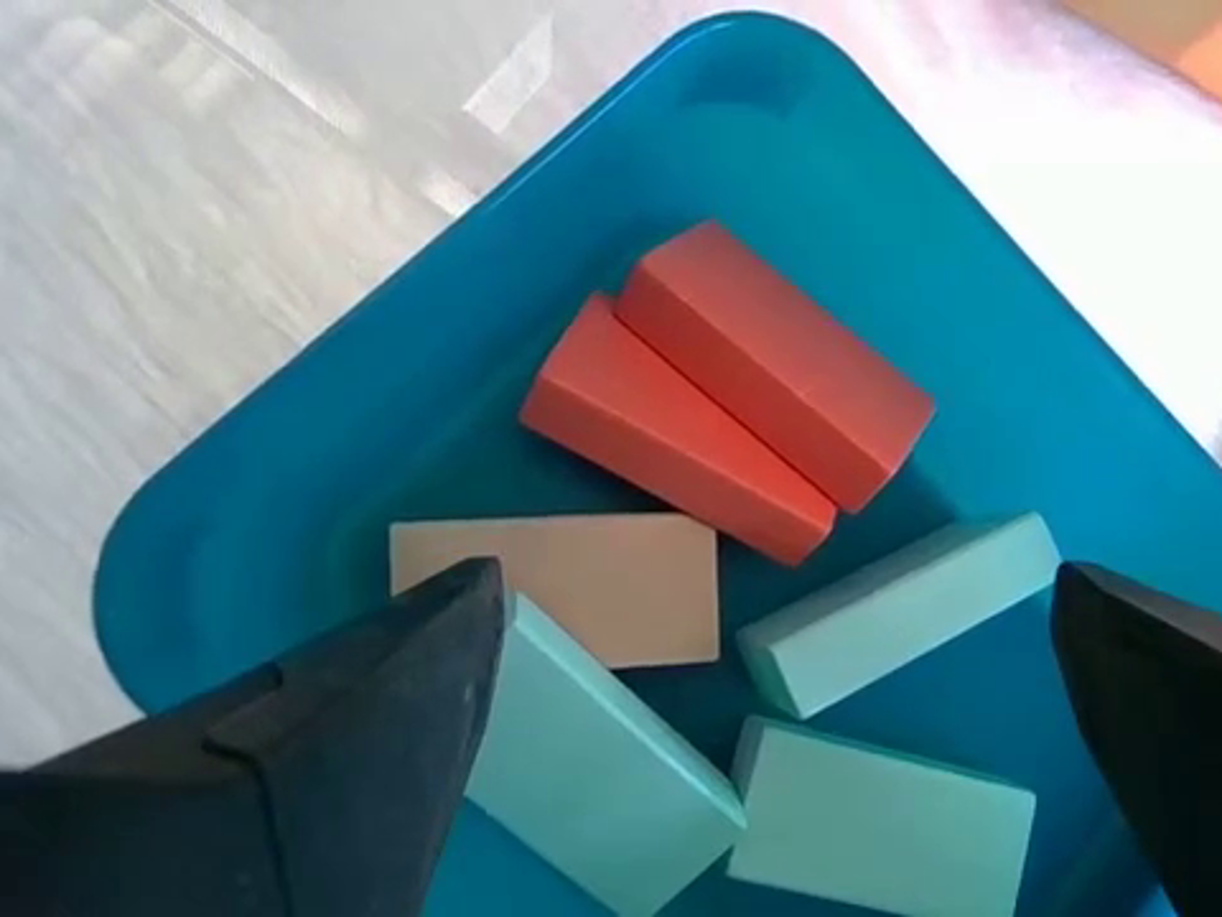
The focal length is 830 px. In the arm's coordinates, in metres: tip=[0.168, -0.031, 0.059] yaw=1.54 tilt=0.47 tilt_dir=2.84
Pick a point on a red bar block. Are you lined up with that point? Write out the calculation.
Red bar block: pixel (612, 406)
Spot straight below the gripper: (726, 578)
Offset right in the picture ≈ -0.023 m
Offset up in the picture ≈ 0.030 m
Picture right, in the arm's axes = (cos(yaw), sin(yaw)) = (cos(1.54), sin(1.54)) = (0.031, 1.000)
Picture up, in the arm's axes = (-sin(yaw), cos(yaw)) = (-1.000, 0.031)
Move = offset right * picture right + offset up * picture up = -0.023 * (0.031, 1.000) + 0.030 * (-1.000, 0.031) = (-0.031, -0.022) m
Target = tip + move = (0.168, -0.031) + (-0.031, -0.022) = (0.137, -0.053) m
Distance to move = sqrt((-0.031)^2 + (-0.022)^2) = 0.038 m
Lined up (within 0.02 m)? 0.038 >= 0.02, so no
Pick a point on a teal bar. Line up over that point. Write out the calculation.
Teal bar: pixel (889, 831)
Spot straight below the gripper: (726, 578)
Offset right in the picture ≈ 0.033 m
Offset up in the picture ≈ -0.050 m
Picture right, in the arm's axes = (cos(yaw), sin(yaw)) = (cos(1.54), sin(1.54)) = (0.031, 1.000)
Picture up, in the arm's axes = (-sin(yaw), cos(yaw)) = (-1.000, 0.031)
Move = offset right * picture right + offset up * picture up = 0.033 * (0.031, 1.000) + (-0.050) * (-1.000, 0.031) = (0.051, 0.031) m
Target = tip + move = (0.168, -0.031) + (0.051, 0.031) = (0.219, 0.000) m
Distance to move = sqrt(0.051^2 + 0.031^2) = 0.060 m
Lined up already (within 0.02 m)? 0.060 >= 0.02, so no
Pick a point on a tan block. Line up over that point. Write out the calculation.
Tan block: pixel (617, 571)
Spot straight below the gripper: (726, 578)
Offset right in the picture ≈ -0.021 m
Offset up in the picture ≈ 0.000 m
Picture right, in the arm's axes = (cos(yaw), sin(yaw)) = (cos(1.54), sin(1.54)) = (0.031, 1.000)
Picture up, in the arm's axes = (-sin(yaw), cos(yaw)) = (-1.000, 0.031)
Move = offset right * picture right + offset up * picture up = -0.021 * (0.031, 1.000) + 0.000 * (-1.000, 0.031) = (-0.001, -0.021) m
Target = tip + move = (0.168, -0.031) + (-0.001, -0.021) = (0.167, -0.052) m
Distance to move = sqrt((-0.001)^2 + (-0.021)^2) = 0.021 m
Lined up already (within 0.02 m)? 0.021 >= 0.02, so no
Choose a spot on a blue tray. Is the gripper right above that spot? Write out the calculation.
Blue tray: pixel (747, 136)
Spot straight below the gripper: (726, 578)
Offset right in the picture ≈ -0.001 m
Offset up in the picture ≈ 0.074 m
Picture right, in the arm's axes = (cos(yaw), sin(yaw)) = (cos(1.54), sin(1.54)) = (0.031, 1.000)
Picture up, in the arm's axes = (-sin(yaw), cos(yaw)) = (-1.000, 0.031)
Move = offset right * picture right + offset up * picture up = -0.001 * (0.031, 1.000) + 0.074 * (-1.000, 0.031) = (-0.074, 0.001) m
Target = tip + move = (0.168, -0.031) + (-0.074, 0.001) = (0.094, -0.030) m
Distance to move = sqrt((-0.074)^2 + 0.001^2) = 0.074 m
Lined up (within 0.02 m)? 0.074 >= 0.02, so no
